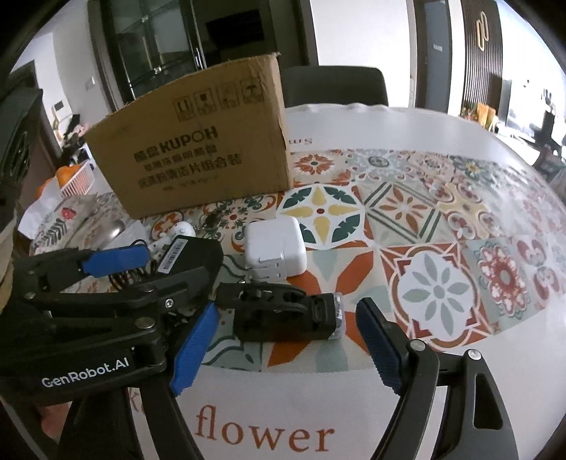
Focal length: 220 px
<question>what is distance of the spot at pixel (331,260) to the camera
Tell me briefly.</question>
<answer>Around 17.4 centimetres.</answer>
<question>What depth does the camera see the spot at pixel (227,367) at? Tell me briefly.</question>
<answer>Approximately 12.7 centimetres.</answer>
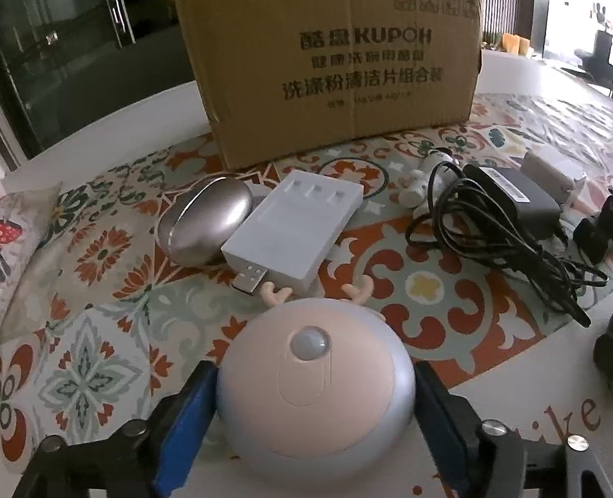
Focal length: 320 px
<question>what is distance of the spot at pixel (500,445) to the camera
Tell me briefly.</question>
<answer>Around 5.7 centimetres.</answer>
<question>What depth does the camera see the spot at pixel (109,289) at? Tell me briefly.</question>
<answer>Approximately 16.8 centimetres.</answer>
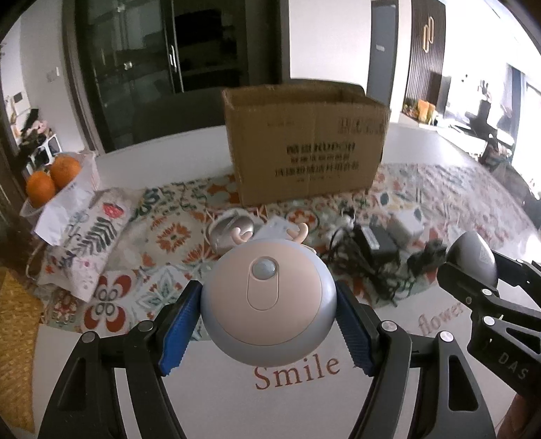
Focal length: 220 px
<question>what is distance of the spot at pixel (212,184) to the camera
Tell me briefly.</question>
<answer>Around 37.3 centimetres.</answer>
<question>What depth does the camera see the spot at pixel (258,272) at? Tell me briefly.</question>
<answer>Approximately 9.7 centimetres.</answer>
